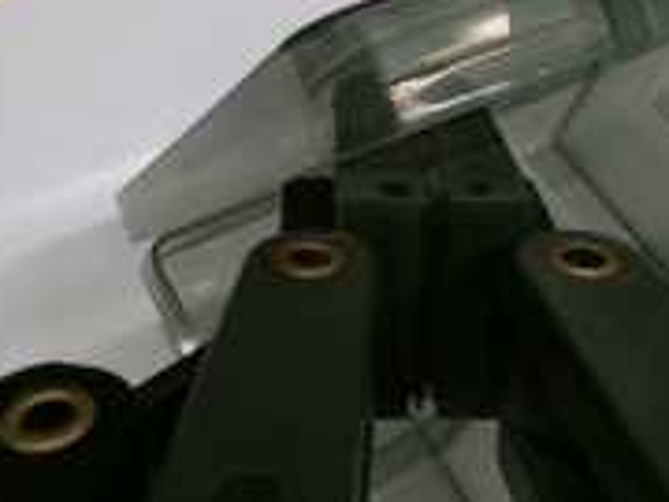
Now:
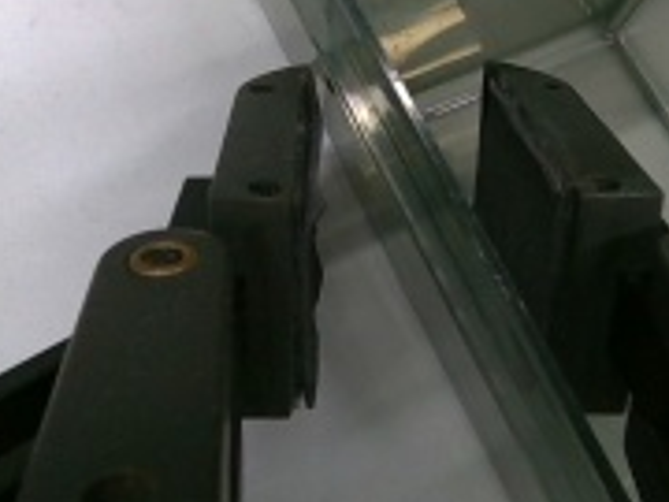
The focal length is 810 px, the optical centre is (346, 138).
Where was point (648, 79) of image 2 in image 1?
[462, 483]
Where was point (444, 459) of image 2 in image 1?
out of view
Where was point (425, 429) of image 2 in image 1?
out of view
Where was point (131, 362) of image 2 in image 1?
on the gripper
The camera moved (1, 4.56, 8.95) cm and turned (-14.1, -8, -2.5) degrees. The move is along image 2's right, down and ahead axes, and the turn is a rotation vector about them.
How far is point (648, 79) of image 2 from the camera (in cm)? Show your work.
Match in image 1: (462, 483)
Lens distortion: small
Corrected for the turn = (462, 483) rotated by (14.1, 8, 2.5) degrees = (558, 279)
Shift in y = 279 - 79 = 200 px
Pixels from centre = 279 - 138 = 141 px
Depth = (focal length * move down - pixels from centre * move ahead) / shift = (810 * 4.56 - 141 * 8.95) / 200 = (3693.6 - 1261.95) / 200 = 2431.65 / 200 = 12.2 cm
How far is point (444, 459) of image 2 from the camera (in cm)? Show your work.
Match in image 1: out of view, so can't triangulate
Depth by eye ~ 10.0 cm
